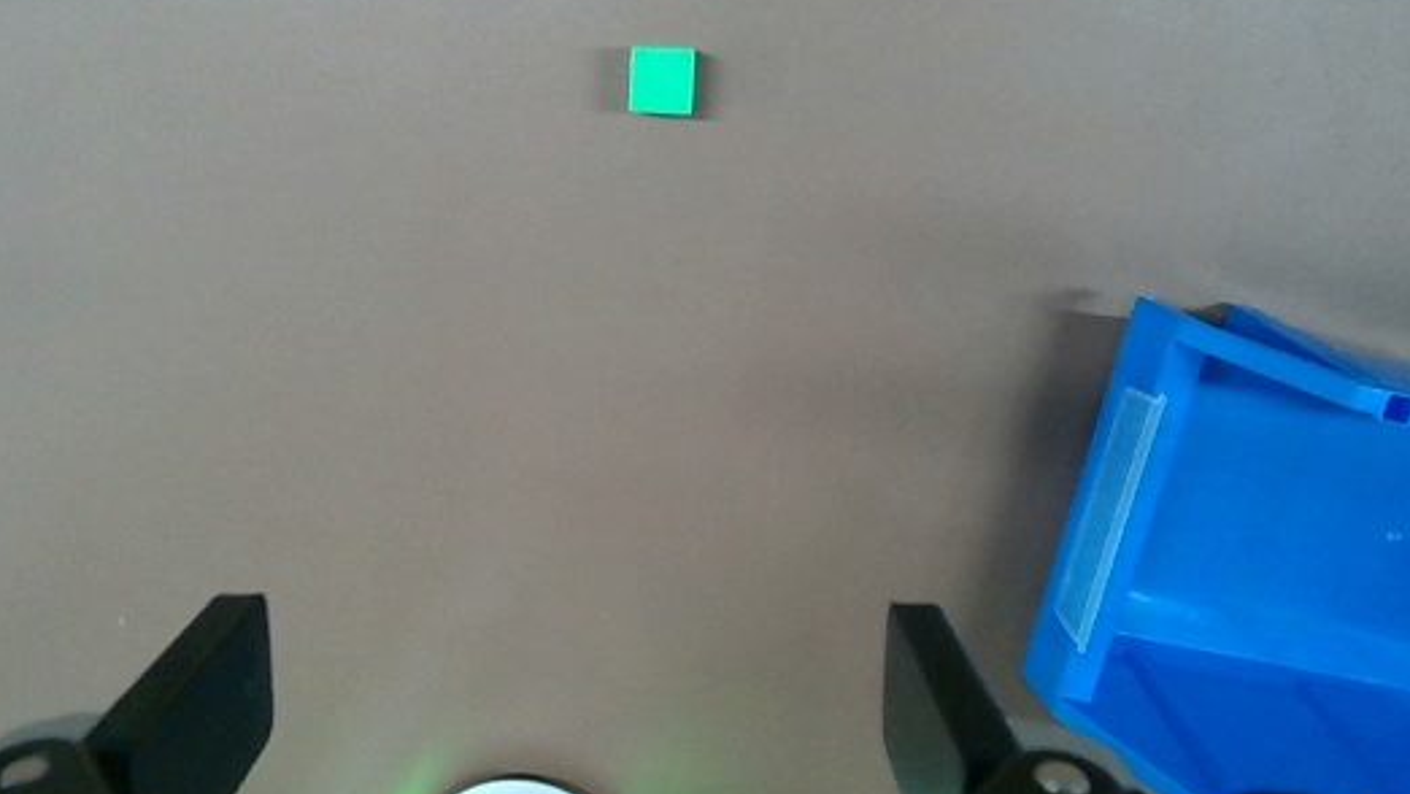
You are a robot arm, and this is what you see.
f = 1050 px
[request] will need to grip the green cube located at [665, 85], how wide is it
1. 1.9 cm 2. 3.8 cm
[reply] 2
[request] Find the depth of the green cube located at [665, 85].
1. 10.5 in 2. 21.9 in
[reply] 2
